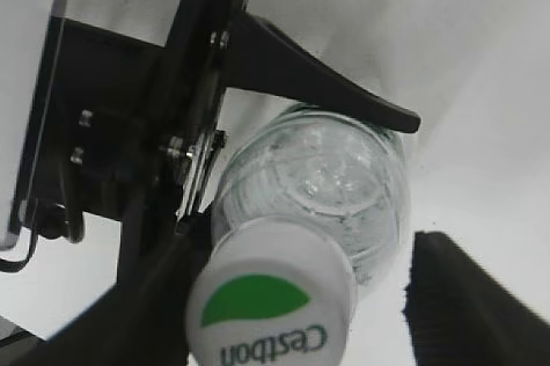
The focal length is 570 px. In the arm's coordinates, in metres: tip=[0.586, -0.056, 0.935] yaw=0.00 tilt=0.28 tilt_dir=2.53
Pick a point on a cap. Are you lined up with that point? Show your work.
Cap: at (272, 309)
Going straight down, the gripper lands at: (303, 277)
Gap right in the image ≈ -0.002 m
Gap up in the image ≈ 0.000 m
Image right, in the arm's axes = (cos(yaw), sin(yaw)) = (cos(0.00), sin(0.00)) = (1.000, 0.000)
Image up, in the arm's axes = (-sin(yaw), cos(yaw)) = (0.000, 1.000)
Move = gap right × image right + gap up × image up = -0.002 × (1.000, 0.000) + 0.000 × (0.000, 1.000) = (-0.002, 0.000) m
Target = tip + move = (0.586, -0.056) + (-0.002, 0.000) = (0.584, -0.056) m
Distance to move = √((-0.002)² + 0.000²) = 0.002 m
Lined up (within 0.02 m)? 0.002 < 0.02, so yes
